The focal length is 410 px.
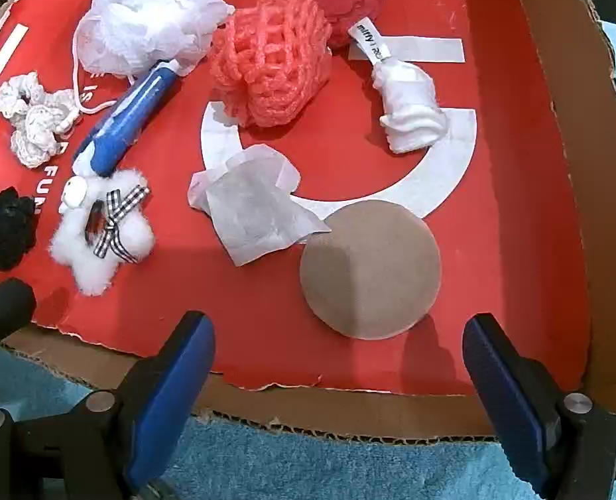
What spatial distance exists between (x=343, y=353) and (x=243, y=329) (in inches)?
1.60

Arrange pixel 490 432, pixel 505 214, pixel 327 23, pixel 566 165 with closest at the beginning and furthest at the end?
pixel 490 432 → pixel 566 165 → pixel 505 214 → pixel 327 23

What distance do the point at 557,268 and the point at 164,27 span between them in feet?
0.70

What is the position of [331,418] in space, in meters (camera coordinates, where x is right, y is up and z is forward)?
(0.006, -0.050, 0.115)

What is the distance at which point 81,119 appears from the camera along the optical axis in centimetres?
22.4

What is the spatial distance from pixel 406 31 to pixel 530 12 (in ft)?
0.25

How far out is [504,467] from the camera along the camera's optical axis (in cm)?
12.9

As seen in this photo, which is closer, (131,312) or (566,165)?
(566,165)

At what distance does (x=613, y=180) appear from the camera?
0.10 meters

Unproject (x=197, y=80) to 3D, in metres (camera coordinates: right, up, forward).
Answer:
(-0.065, 0.096, 0.216)

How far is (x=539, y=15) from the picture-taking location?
0.485 feet

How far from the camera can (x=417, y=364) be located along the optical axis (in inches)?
5.71

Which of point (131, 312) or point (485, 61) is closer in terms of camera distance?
point (131, 312)

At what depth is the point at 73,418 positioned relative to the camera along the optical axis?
7.0cm

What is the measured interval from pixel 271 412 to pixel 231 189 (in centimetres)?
9.2

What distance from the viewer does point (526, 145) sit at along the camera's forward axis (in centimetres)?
15.9

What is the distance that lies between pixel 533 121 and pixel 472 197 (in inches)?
1.81

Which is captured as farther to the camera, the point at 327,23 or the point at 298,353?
the point at 327,23

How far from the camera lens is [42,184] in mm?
211

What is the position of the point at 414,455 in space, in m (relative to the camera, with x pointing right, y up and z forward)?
(0.039, -0.079, 0.137)

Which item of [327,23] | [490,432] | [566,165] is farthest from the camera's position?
[327,23]

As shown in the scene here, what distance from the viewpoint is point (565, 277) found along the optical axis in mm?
129

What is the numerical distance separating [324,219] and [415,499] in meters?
0.12
